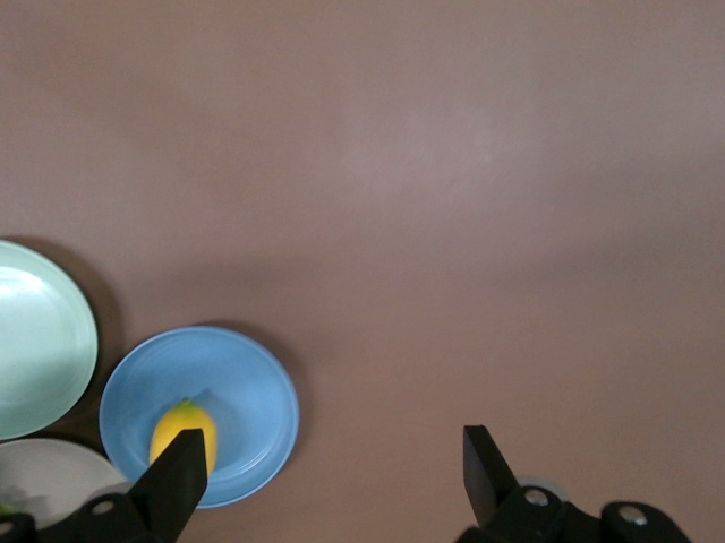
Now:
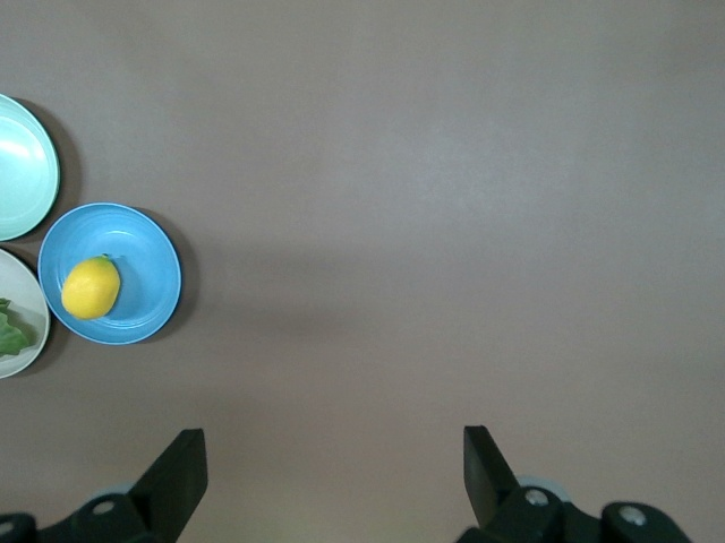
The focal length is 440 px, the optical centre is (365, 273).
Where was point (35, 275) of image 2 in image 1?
[105, 457]
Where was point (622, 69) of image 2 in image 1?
out of view
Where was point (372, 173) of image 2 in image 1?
[480, 188]
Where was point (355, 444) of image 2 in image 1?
hidden
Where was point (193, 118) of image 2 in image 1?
[241, 191]
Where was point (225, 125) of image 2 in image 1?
[286, 186]
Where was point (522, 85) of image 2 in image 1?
[622, 29]
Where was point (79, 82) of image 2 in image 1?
[79, 192]
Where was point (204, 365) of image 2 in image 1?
[346, 484]
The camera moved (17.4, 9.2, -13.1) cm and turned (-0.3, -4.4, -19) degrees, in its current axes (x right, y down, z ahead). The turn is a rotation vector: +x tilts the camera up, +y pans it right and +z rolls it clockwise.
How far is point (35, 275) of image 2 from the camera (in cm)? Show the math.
Same point in image 1: (105, 457)
Lens distortion: small
With the camera's turn undone = (105, 457) rotated by (0.3, 4.4, 19) degrees = (106, 361)
Disparity in y = 361 - 275 = 86 px
Pixels from centre = 361 - 273 = 88 px
Depth = (focal length · move down - pixels from centre · move ahead) / disparity = (440 · 9.2 - 88 · (-13.1)) / 86 = (4048 - (-1152.8)) / 86 = 5200.8 / 86 = 60.5 cm
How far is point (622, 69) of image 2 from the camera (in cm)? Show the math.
Same point in image 1: out of view, so can't triangulate
Depth ≈ 56.3 cm
